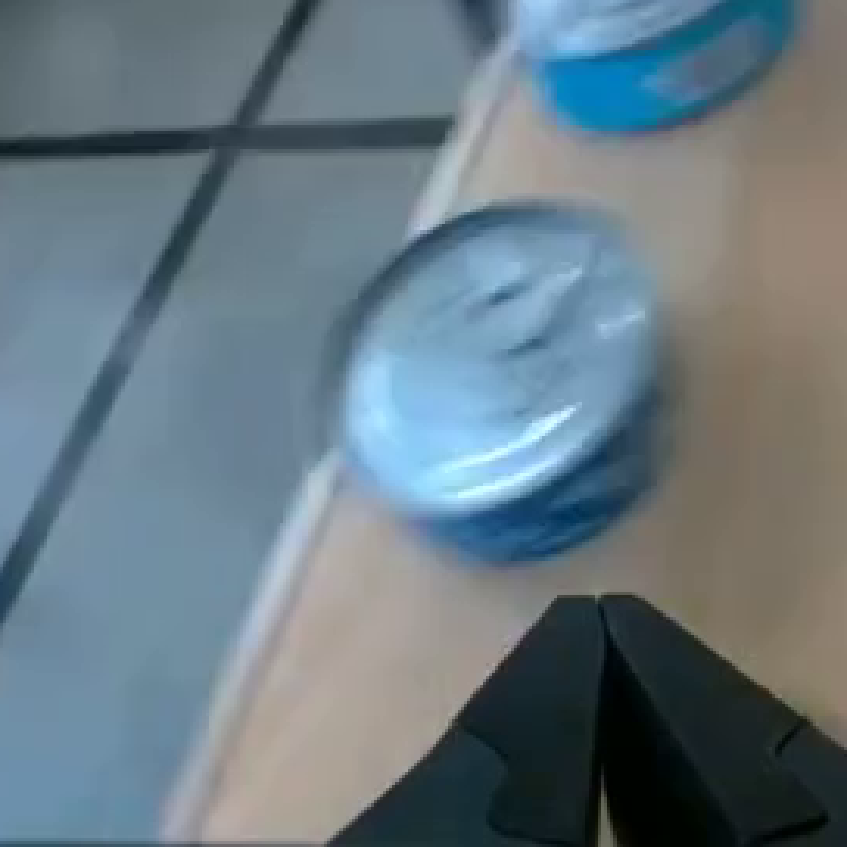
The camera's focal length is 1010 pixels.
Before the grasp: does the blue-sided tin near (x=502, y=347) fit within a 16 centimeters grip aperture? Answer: Yes.
